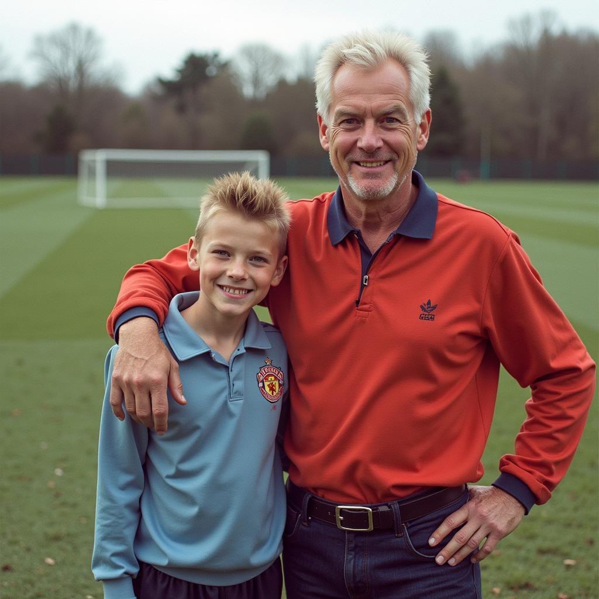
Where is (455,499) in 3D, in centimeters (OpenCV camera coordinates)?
(48, 61, 240)

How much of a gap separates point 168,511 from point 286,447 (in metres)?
0.43

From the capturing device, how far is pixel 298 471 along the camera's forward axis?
8.21 ft

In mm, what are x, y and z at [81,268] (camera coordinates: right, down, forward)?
(-3712, -522, 13328)

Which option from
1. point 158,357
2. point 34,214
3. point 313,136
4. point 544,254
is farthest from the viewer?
point 313,136

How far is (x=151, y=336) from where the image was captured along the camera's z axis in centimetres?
231

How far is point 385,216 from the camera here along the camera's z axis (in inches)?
98.1

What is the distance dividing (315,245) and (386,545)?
0.95 metres

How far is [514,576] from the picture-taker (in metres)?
4.12

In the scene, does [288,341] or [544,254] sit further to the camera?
[544,254]

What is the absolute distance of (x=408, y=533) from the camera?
2.32 meters

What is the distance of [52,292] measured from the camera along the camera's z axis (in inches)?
445

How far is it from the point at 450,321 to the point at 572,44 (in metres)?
81.6

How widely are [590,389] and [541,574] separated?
6.88ft

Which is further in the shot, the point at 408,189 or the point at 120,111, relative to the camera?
the point at 120,111

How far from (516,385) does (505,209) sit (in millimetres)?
20541

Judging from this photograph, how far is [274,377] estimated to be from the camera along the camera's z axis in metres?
2.47

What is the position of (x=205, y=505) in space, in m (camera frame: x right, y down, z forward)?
(-0.28, 0.60, 2.30)

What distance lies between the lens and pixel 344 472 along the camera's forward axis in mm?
2346

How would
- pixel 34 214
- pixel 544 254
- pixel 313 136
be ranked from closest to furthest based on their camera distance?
pixel 544 254
pixel 34 214
pixel 313 136

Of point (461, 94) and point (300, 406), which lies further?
point (461, 94)

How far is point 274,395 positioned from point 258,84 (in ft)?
246

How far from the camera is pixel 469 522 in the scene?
7.70 ft
